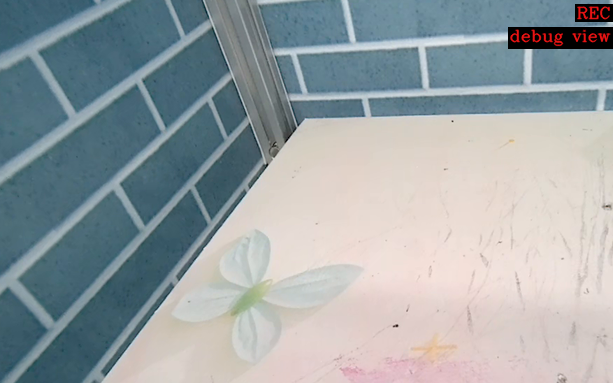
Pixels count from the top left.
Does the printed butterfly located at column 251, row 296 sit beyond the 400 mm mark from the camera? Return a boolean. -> False
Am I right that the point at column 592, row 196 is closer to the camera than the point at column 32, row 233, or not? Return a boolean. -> True
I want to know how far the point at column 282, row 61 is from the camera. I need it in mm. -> 508 mm
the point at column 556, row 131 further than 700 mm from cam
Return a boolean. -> False
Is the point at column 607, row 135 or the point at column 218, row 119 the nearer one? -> The point at column 607, row 135
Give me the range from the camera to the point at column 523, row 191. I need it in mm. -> 308 mm
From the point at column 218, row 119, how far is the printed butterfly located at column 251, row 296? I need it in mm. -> 232 mm
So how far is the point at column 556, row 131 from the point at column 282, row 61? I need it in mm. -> 270 mm
